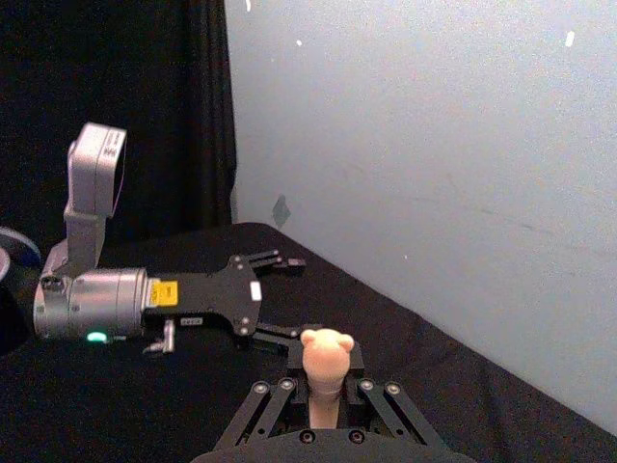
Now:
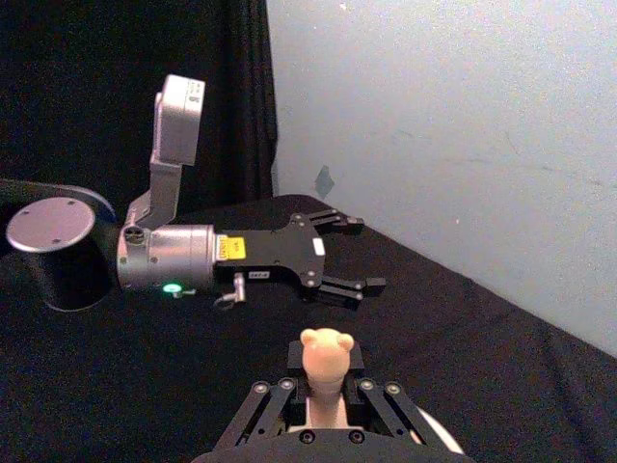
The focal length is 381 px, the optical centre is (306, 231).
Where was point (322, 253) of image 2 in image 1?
[258, 298]
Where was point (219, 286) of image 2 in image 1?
[150, 333]
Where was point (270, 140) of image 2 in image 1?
[229, 166]
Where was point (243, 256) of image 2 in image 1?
[175, 301]
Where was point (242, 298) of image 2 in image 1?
[171, 348]
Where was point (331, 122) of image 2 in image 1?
[287, 152]
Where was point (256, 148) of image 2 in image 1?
[214, 174]
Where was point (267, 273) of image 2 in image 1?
[200, 319]
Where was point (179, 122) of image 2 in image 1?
[92, 176]
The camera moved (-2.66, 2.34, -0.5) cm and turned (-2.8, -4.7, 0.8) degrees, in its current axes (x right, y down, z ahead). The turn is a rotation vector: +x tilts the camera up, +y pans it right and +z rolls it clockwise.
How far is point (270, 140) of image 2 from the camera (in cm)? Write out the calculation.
Same point in image 1: (229, 166)
Lens distortion: small
Without the rotation = (229, 166) rotated by (2.8, 4.7, -0.8) degrees = (259, 149)
Parallax in x = 259 - 270 = -11 px
Pixels from centre = 259 - 306 = -47 px
Depth = (focal length * move right - pixels from centre * move ahead) / parallax = (381 * (-2.66) - (-47) * (-0.5)) / (-11) = (-1013.46 - 23.5) / (-11) = -1036.96 / (-11) = 94.3 cm
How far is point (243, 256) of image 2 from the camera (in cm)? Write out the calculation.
Same point in image 1: (175, 301)
Lens distortion: small
Without the rotation = (175, 301) rotated by (2.8, 4.7, -0.8) degrees = (211, 282)
Parallax in x = 211 - 243 = -32 px
Pixels from centre = 211 - 306 = -95 px
Depth = (focal length * move right - pixels from centre * move ahead) / parallax = (381 * (-2.66) - (-95) * (-0.5)) / (-32) = (-1013.46 - 47.5) / (-32) = -1060.96 / (-32) = 33.2 cm
